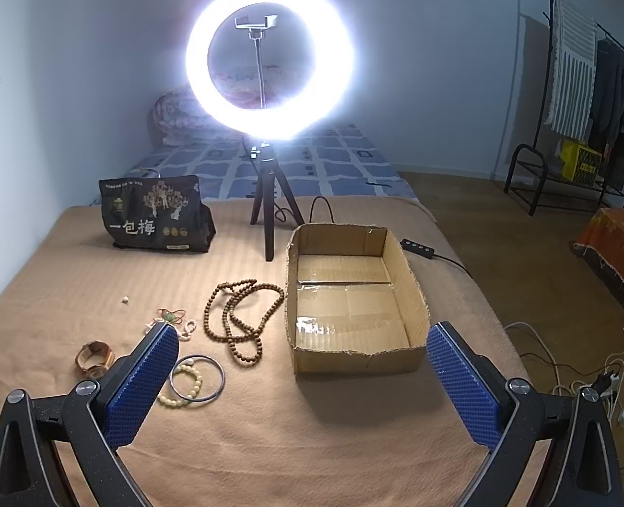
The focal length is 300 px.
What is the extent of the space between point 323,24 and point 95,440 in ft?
1.566

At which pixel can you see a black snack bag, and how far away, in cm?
[156, 215], 50.1 cm

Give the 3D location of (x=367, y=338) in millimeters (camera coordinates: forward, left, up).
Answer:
(381, -75, -115)

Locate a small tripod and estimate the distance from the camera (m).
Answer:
[269, 195], 0.510 m

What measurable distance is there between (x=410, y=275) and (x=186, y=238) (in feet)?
1.285

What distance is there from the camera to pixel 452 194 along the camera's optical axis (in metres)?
1.618

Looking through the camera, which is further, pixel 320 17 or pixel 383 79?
pixel 383 79

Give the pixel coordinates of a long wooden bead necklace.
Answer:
(242,316)

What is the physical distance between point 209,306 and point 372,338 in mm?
239

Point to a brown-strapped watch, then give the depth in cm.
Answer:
(94, 359), 31.7 cm

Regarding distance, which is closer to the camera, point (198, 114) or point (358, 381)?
point (358, 381)

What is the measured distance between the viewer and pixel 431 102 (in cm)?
157.2

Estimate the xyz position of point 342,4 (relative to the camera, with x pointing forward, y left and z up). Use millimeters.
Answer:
(1195, -183, 1372)

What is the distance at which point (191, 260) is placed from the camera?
0.513 metres

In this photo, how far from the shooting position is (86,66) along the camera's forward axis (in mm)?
573

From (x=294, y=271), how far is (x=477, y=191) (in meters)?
1.701

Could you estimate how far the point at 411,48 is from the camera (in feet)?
4.454

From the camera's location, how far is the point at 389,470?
24.3cm

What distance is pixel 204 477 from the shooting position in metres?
0.227

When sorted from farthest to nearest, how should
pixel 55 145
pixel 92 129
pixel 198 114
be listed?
1. pixel 198 114
2. pixel 92 129
3. pixel 55 145

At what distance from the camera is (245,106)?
43.0 cm

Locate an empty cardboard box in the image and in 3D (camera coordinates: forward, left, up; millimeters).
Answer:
[352, 299], at (445, -62, -70)

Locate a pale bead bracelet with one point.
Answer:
(182, 385)
